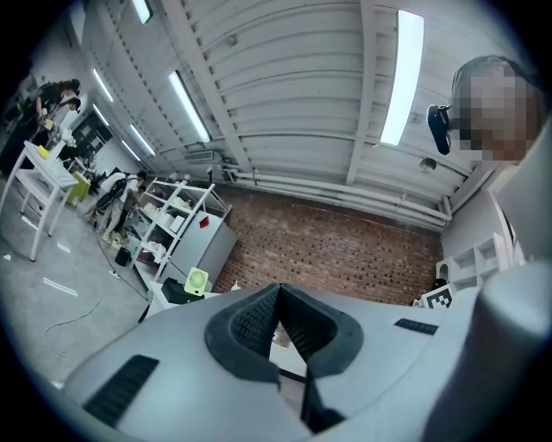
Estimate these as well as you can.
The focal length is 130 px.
Which is nearer to us in this shot, the surface at (160,196) or the surface at (314,179)?
A: the surface at (314,179)
B: the surface at (160,196)
Answer: A
Depth reading at the surface at (228,180)?
A: 24.7 feet
B: 12.5 feet
C: 8.9 feet
D: 17.6 feet
Answer: C
Range to the surface at (266,178)?
A: 13.6 feet
B: 26.5 feet
C: 7.0 feet
D: 3.6 feet
Answer: C
Compare the depth of the surface at (221,151) and the surface at (360,268). Which is farther?
A: the surface at (221,151)
B: the surface at (360,268)
Answer: A
distance from camera to the surface at (191,110)?
A: 2.5 feet
B: 1.4 feet
C: 7.7 feet
D: 4.3 feet
Answer: D
Give an estimate of the distance between the surface at (221,151) and the surface at (360,268).
A: 11.0 feet
B: 5.3 feet
C: 1.2 feet
D: 2.5 feet
Answer: A
